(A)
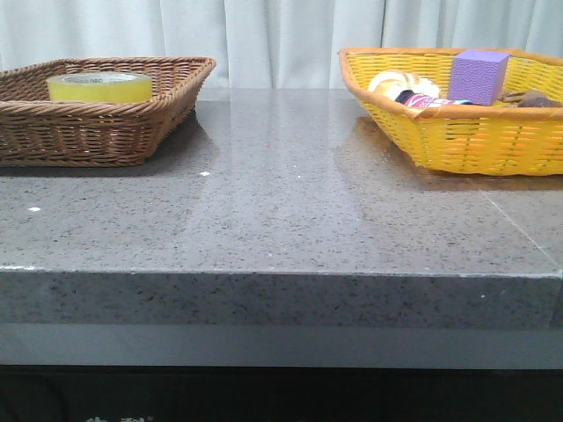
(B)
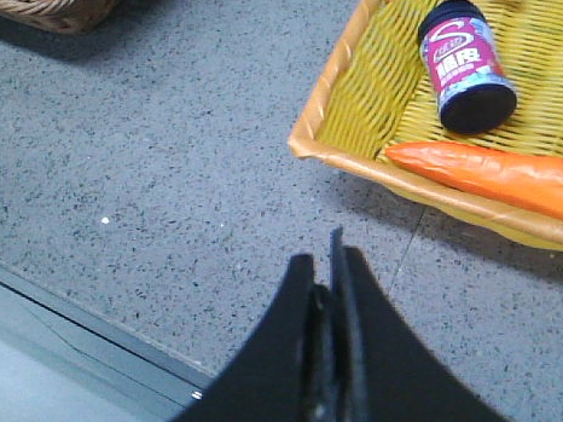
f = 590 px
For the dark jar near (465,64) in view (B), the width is 0.04 m.
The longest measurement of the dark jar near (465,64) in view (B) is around 0.09 m.
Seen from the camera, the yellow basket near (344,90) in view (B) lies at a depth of 0.35 m.
